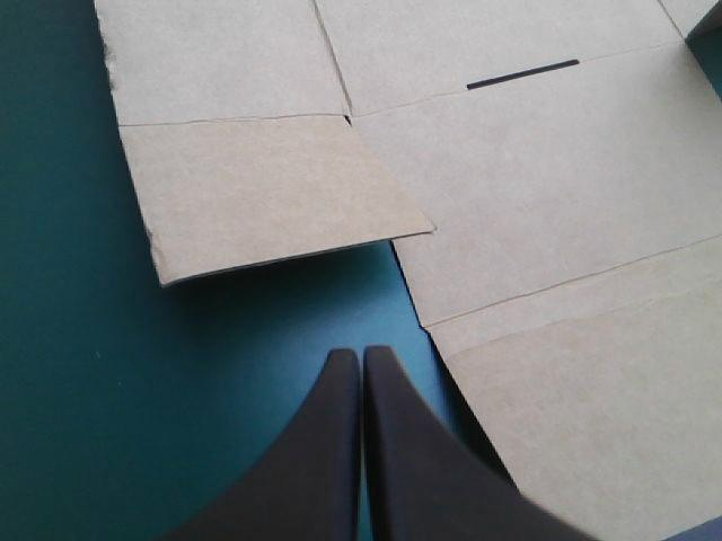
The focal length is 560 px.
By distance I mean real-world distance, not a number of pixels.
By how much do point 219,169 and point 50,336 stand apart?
89 millimetres

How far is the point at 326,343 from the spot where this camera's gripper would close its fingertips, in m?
0.097

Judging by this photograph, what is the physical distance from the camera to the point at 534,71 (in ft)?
0.869

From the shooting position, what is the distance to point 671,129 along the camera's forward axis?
25.9 cm

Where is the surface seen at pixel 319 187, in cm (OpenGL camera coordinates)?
(-1.4, 2.2, -21.7)

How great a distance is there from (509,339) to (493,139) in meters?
0.090

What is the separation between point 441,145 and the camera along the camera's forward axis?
249mm

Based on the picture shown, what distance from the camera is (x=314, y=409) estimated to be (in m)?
0.090

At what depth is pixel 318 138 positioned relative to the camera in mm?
242

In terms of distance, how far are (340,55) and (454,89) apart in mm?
55

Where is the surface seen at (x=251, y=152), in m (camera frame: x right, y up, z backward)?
(-0.043, 0.037, -0.227)

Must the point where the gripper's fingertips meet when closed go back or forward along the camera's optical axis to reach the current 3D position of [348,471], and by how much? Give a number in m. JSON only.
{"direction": "back", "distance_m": 0.047}

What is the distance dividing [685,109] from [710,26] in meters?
0.048

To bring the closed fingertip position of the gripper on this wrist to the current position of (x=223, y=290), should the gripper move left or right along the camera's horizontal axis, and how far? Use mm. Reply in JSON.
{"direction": "left", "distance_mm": 54}

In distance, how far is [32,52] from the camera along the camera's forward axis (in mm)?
248

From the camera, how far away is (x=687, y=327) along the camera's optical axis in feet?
0.734

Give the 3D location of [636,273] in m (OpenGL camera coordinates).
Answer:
(0.117, -0.013, -0.235)

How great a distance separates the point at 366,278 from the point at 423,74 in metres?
0.103

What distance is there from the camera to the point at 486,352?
22.0cm

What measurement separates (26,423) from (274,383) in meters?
0.088

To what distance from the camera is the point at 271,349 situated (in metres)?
0.214

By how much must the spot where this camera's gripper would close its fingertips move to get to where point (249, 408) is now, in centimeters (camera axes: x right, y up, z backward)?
(-4.1, -3.0, -8.6)
